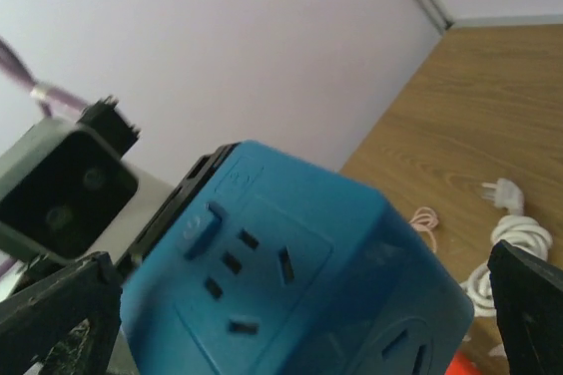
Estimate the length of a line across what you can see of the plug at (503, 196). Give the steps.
Physical span ≈ 3.5 cm
Endpoints: (498, 208), (511, 181)
Span in pixels = √((511 - 498)² + (208 - 181)²) = 30 px
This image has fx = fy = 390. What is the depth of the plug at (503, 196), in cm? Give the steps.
Distance from the camera = focal length × physical span / span in pixels = 390 × 3.5 / 30 = 45.5 cm
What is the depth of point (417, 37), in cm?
82.7
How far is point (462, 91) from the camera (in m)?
0.641
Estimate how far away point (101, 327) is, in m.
0.086
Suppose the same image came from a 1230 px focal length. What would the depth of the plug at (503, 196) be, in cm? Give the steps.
Distance from the camera = focal length × physical span / span in pixels = 1230 × 3.5 / 30 = 143.5 cm
